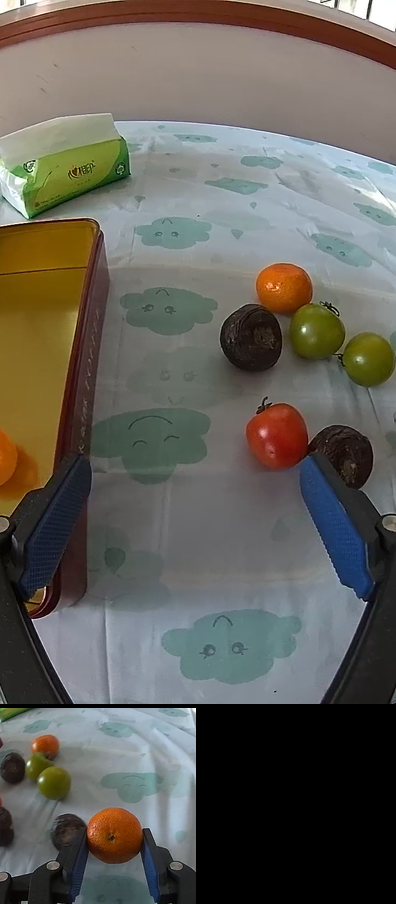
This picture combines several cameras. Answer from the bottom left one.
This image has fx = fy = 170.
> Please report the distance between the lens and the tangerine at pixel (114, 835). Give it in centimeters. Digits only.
10.1
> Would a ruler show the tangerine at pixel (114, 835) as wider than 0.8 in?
Yes
